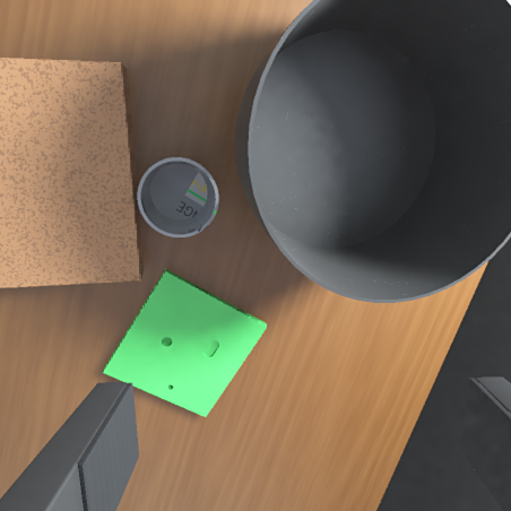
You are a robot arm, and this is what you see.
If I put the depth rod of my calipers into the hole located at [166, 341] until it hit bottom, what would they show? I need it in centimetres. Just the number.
0.6

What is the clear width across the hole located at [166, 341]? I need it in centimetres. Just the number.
1.0

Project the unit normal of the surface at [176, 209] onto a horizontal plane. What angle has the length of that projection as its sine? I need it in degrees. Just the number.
0

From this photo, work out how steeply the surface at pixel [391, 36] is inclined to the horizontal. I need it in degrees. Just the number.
82

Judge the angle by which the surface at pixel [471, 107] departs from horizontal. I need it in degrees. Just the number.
86

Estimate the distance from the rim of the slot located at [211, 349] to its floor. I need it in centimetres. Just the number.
0.4

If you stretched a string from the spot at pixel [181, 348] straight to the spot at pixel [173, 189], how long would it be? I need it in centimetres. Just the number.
14.8

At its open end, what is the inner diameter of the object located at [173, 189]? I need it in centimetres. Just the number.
5.5

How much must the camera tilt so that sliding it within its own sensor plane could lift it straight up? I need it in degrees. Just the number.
72

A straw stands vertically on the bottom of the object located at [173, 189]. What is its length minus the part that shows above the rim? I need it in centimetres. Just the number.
4.0

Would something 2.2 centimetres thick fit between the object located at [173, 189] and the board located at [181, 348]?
Yes.

